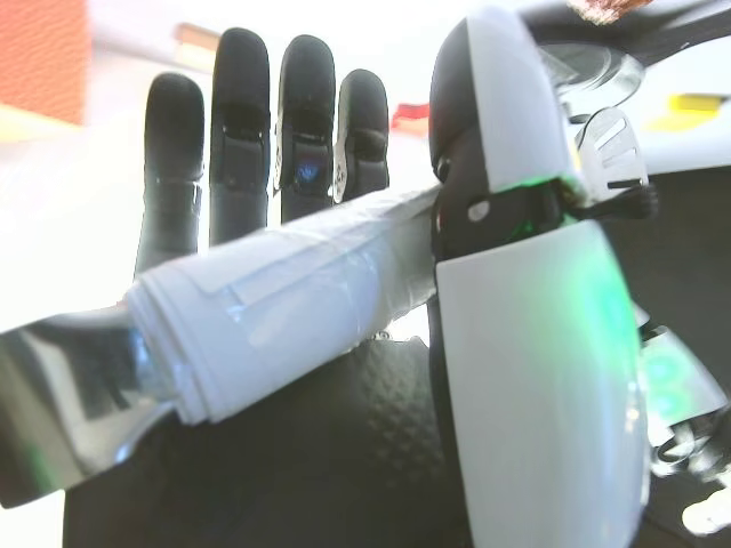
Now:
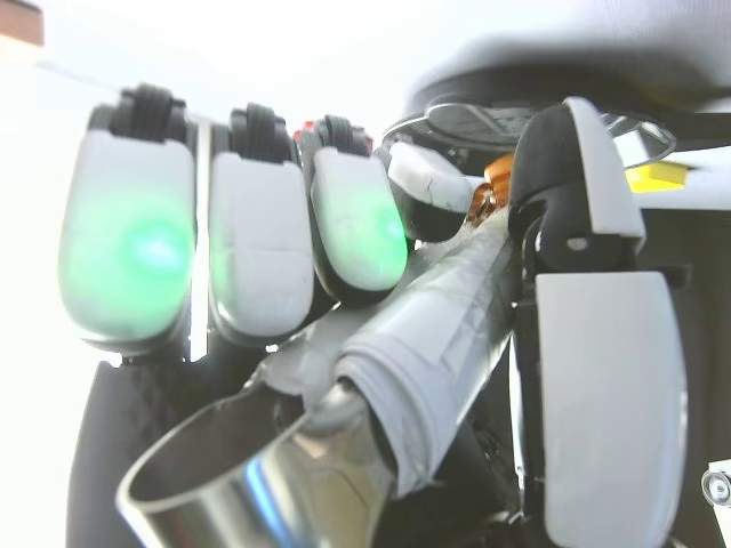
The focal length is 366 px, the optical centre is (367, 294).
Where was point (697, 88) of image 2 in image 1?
[621, 25]
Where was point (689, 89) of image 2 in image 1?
[616, 27]
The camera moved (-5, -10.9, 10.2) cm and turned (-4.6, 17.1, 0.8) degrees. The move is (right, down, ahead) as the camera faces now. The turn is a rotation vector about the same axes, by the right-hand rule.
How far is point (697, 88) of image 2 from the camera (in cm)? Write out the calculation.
In image 1: (621, 25)
Lens distortion: too large to triangulate
Depth by eye ~ 14.7 cm
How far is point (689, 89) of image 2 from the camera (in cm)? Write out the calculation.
In image 1: (616, 27)
Lens distortion: too large to triangulate
Depth by eye ~ 14.8 cm
